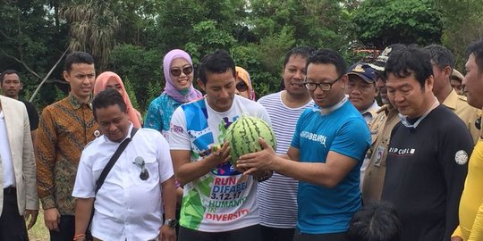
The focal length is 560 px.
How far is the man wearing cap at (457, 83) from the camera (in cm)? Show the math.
Edge pixels: (457, 70), (457, 93)
True size ≈ 25.5 cm
Size in pixels = 93 - 70 = 23 px
Distance = focal length * true size / size in pixels = 560 * 25.5 / 23 = 620.9 cm
